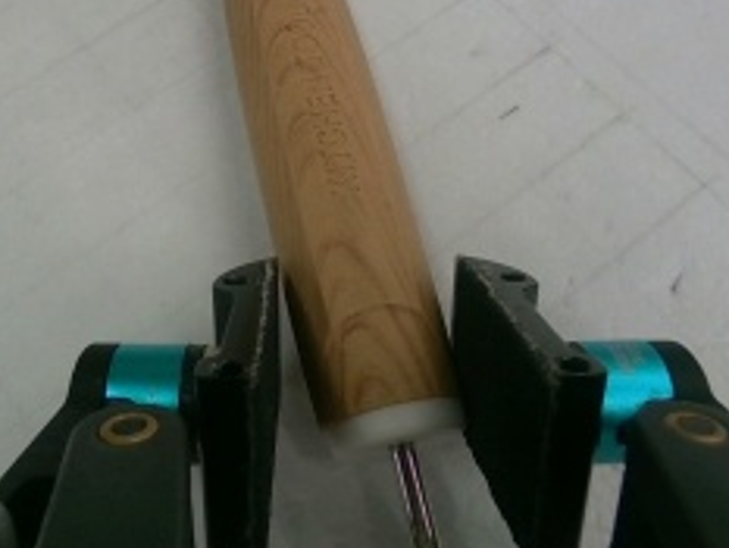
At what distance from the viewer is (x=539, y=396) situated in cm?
7.2

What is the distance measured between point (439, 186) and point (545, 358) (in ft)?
0.19

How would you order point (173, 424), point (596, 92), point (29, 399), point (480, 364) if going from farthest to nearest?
1. point (596, 92)
2. point (29, 399)
3. point (480, 364)
4. point (173, 424)

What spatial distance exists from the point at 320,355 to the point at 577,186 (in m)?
0.06

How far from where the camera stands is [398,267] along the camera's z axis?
9.4cm

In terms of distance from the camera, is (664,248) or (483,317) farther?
(664,248)

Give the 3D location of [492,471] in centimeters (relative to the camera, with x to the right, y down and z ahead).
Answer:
(1.5, 2.4, 8.2)

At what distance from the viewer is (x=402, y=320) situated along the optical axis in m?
0.09

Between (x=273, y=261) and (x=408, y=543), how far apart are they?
0.155 feet

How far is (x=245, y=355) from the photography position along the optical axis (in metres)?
0.07

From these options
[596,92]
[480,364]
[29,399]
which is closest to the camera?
[480,364]

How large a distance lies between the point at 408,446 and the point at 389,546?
0.02 m

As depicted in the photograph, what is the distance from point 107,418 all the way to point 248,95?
74 millimetres

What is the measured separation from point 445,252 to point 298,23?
4.9cm

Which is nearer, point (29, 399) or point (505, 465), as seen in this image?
point (505, 465)

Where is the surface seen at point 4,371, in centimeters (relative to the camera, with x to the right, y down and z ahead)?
(-6.1, 1.6, 10.8)

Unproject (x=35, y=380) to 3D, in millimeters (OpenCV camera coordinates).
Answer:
(-55, 18, 108)

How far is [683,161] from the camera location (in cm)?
12.7

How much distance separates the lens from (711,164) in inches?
5.01

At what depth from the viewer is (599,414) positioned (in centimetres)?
7.1

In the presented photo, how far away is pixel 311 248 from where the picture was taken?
96mm

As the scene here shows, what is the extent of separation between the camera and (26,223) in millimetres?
118

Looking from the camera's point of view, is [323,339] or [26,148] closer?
[323,339]
